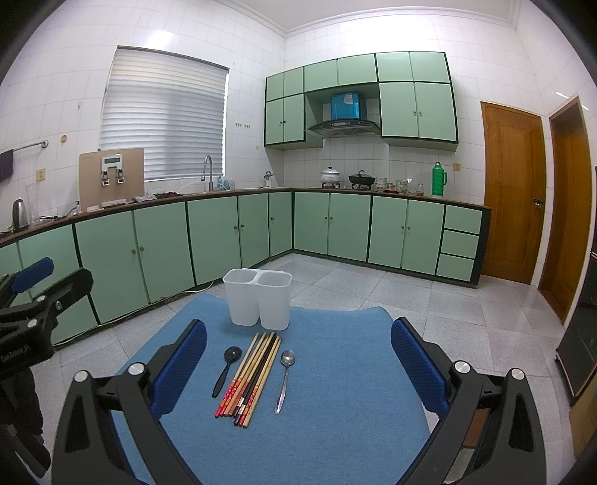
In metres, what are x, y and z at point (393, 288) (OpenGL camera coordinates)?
(0.835, -0.300, -1.874)

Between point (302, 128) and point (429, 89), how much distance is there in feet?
5.108

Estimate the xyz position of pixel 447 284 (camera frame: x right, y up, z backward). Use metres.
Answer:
(1.456, -0.296, -1.892)

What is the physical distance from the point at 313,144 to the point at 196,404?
2968mm

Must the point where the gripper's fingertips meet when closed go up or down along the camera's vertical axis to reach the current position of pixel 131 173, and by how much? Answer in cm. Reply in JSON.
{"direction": "up", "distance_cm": 63.2}

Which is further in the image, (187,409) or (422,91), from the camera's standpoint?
(422,91)

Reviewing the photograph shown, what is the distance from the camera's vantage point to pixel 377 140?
244.0cm

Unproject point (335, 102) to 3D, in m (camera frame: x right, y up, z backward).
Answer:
(0.440, 1.816, -2.282)

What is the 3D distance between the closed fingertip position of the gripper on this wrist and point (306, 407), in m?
0.275

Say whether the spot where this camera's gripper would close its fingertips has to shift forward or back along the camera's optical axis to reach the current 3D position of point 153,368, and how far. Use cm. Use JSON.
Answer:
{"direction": "back", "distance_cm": 6.2}

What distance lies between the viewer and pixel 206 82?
1859 mm

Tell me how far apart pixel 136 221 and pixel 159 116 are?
46.09 inches

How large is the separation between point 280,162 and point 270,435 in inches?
131.88

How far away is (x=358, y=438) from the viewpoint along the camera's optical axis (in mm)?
242

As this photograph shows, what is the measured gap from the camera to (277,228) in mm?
2511

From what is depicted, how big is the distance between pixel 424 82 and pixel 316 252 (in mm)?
2307

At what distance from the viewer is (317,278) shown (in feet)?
6.956

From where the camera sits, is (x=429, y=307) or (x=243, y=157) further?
(x=243, y=157)

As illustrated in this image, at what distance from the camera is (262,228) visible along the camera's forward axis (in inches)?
90.88

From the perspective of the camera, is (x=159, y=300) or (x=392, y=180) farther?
(x=392, y=180)

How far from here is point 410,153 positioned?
226.1 cm

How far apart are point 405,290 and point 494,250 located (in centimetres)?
137.1

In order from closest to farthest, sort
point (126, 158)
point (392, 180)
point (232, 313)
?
point (232, 313) → point (126, 158) → point (392, 180)

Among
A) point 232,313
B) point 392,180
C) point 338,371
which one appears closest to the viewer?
point 338,371

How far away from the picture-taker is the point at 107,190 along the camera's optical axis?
115.4cm

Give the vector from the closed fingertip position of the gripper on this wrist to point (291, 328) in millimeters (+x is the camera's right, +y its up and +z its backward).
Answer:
(-17, -141, -397)

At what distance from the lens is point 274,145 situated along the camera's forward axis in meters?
2.838
